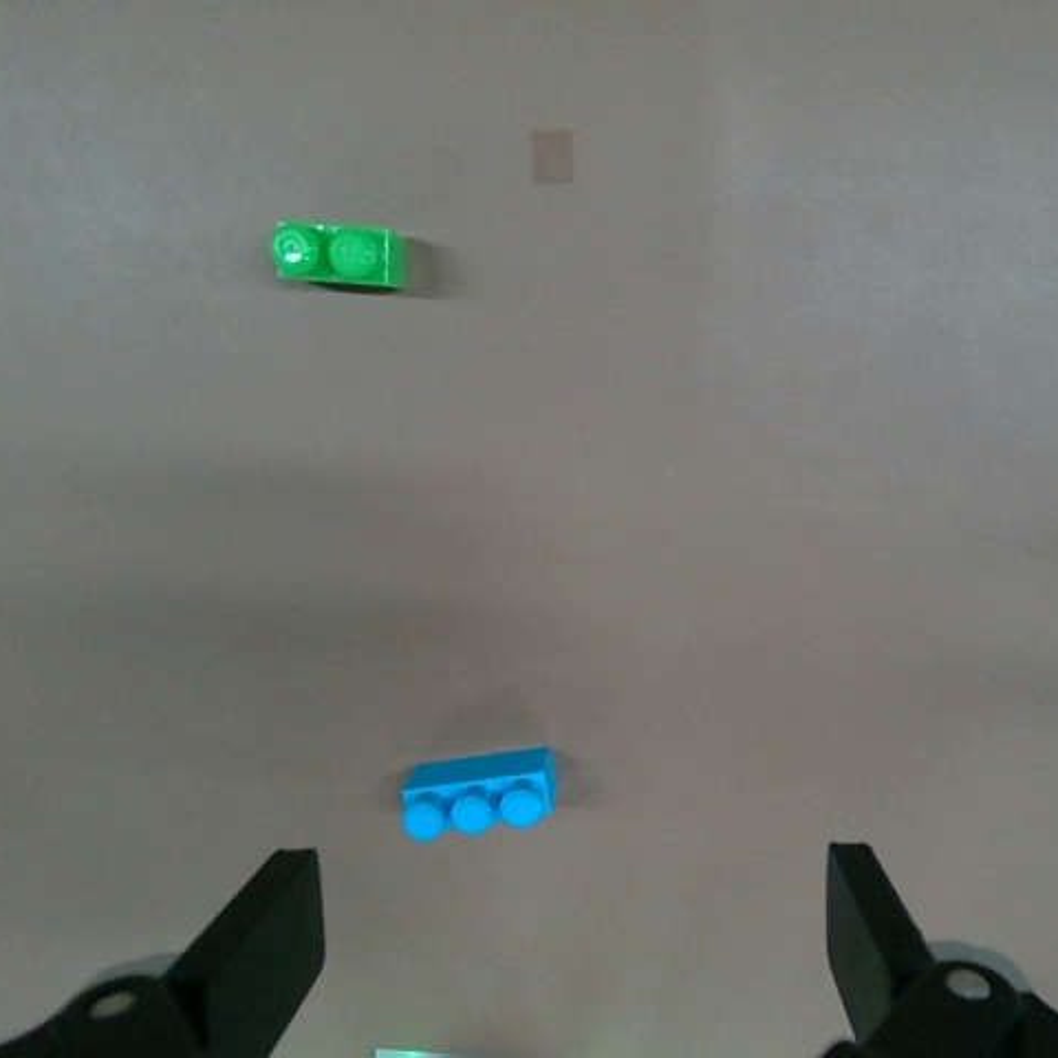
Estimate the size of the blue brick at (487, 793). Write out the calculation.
Actual size ≈ 10.0 cm
Endpoints: (403, 805), (556, 784)
Size in pixels = √((556 - 403)² + (805 - 784)²) = 154 px
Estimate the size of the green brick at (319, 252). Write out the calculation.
Actual size ≈ 7.2 cm
Endpoints: (271, 248), (405, 260)
Size in pixels = √((405 - 271)² + (260 - 248)²) = 135 px
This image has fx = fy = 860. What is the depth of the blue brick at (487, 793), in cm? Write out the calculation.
Distance = focal length × actual size / size in pixels = 860 × 10.0 / 154 = 55.8 cm
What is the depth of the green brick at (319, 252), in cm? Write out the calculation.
Distance = focal length × actual size / size in pixels = 860 × 7.2 / 135 = 45.9 cm
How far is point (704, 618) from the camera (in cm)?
56.8
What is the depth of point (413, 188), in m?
0.51
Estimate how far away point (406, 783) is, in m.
0.60
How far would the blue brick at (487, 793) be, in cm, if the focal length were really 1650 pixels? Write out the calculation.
Distance = focal length × actual size / size in pixels = 1650 × 10.0 / 154 = 107.1 cm
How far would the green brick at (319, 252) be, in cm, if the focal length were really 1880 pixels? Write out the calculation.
Distance = focal length × actual size / size in pixels = 1880 × 7.2 / 135 = 100.3 cm
